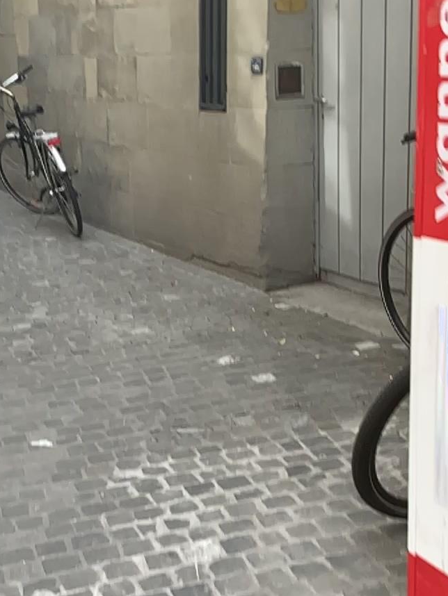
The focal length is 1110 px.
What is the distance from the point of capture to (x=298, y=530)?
3.22 meters

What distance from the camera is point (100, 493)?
357 centimetres

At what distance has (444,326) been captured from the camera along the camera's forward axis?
1553mm

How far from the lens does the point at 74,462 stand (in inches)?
152

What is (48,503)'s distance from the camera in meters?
3.52

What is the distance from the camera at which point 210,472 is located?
145 inches
